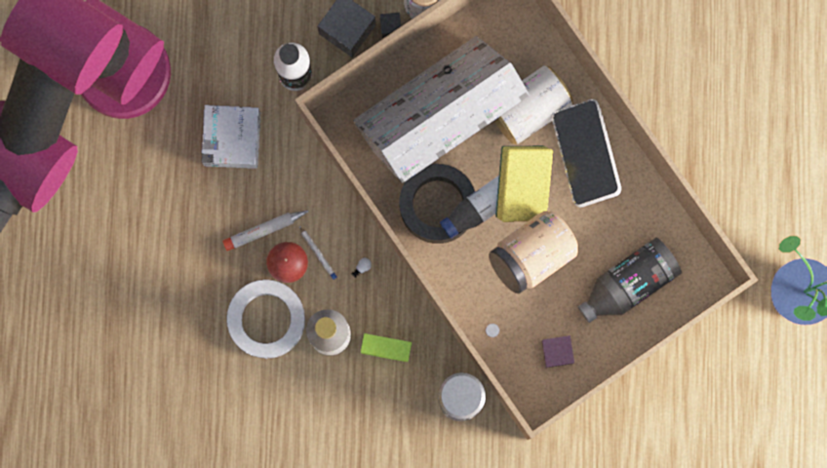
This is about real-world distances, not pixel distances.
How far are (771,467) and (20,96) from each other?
1.23 metres

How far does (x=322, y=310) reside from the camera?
316.4 centimetres

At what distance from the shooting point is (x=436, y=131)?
10.349 ft

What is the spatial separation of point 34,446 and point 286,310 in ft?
1.39

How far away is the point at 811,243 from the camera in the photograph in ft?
10.77

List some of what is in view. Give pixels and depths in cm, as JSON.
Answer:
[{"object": "can", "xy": [534, 105], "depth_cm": 323.1}]

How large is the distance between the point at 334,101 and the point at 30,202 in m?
0.55

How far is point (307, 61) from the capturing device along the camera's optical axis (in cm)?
320.1

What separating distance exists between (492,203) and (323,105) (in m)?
0.31

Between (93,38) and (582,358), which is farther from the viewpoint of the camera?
(582,358)

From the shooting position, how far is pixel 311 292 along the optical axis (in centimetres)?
327.7

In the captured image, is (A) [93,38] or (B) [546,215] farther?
(B) [546,215]

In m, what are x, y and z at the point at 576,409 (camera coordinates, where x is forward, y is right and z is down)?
(3.255, 0.243, 0.261)

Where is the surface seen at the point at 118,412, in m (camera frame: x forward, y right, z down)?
(3.257, -0.440, 0.267)

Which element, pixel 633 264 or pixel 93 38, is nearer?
pixel 93 38

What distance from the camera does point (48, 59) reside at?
111.52 inches

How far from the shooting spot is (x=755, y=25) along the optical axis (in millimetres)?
3321

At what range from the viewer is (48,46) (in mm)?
2824
